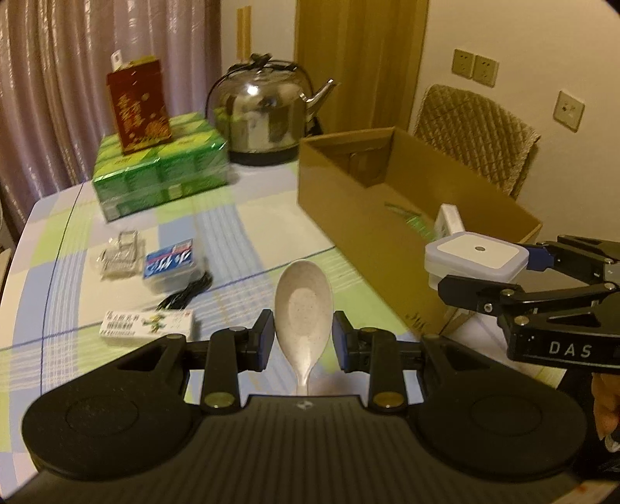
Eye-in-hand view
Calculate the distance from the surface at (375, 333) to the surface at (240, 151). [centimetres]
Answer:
56.9 centimeters.
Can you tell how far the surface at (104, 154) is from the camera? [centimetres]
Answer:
46.2 centimeters.
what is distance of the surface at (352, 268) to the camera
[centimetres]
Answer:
41.2 centimeters.
